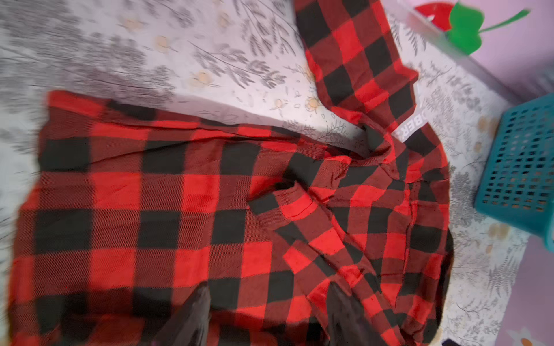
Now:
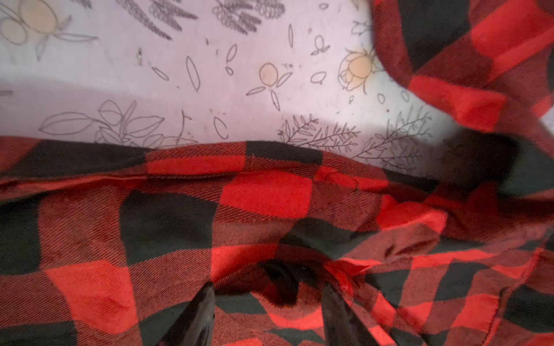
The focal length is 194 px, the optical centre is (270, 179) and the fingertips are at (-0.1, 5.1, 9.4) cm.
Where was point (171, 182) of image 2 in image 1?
[240, 138]
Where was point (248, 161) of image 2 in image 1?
[271, 133]
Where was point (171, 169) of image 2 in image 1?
[242, 133]
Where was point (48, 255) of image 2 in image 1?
[186, 166]
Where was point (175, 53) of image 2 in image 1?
[245, 93]
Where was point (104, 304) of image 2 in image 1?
[202, 198]
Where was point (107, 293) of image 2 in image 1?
[205, 193]
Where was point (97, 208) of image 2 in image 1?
[211, 147]
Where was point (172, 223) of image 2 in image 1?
[240, 158]
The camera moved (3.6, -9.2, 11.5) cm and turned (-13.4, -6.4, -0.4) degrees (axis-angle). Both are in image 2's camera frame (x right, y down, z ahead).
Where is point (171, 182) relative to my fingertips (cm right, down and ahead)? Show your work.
Match in image 1: (240, 138)
Lens distortion: small, but non-square pixels can throw off triangulation
Depth by eye ≈ 8.9 cm
Right of the camera = (x - centre x) * depth / focal length = (171 - 270) * 8.9 / 194 = -4.5 cm
Down from the camera = (y - centre y) * depth / focal length = (182 - 179) * 8.9 / 194 = 0.1 cm
Offset = (right, down, depth) - fingertips = (-4.5, 0.1, 8.9) - (-0.1, 5.1, 9.4) = (-4.4, -5.0, -0.5) cm
Between the fingers? no
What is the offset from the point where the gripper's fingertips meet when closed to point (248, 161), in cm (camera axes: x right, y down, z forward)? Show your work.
Match in image 1: (271, 133)
Lens distortion: small, but non-square pixels can throw off triangulation
Depth by eye ≈ 9.2 cm
Right of the camera = (x - centre x) * depth / focal length = (248 - 270) * 9.2 / 194 = -1.0 cm
Down from the camera = (y - centre y) * depth / focal length = (161 - 179) * 9.2 / 194 = -0.9 cm
Offset = (right, down, depth) - fingertips = (-1.0, -0.9, 9.2) - (-0.1, 5.1, 9.4) = (-0.9, -6.0, -0.2) cm
Between the fingers? no
